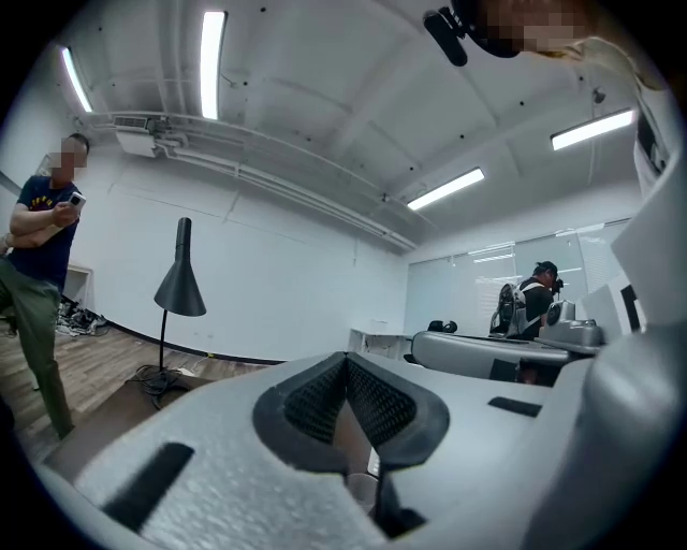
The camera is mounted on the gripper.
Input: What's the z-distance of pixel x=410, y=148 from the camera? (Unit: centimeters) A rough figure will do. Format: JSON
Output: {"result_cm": 218}
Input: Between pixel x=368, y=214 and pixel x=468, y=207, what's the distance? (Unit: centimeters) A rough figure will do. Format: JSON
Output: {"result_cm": 204}
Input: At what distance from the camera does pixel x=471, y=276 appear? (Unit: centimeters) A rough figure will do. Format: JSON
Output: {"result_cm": 233}
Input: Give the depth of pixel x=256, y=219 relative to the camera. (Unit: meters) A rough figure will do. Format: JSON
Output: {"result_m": 2.40}
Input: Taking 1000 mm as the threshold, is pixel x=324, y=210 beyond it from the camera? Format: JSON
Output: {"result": true}
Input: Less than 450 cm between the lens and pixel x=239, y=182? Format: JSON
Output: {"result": true}
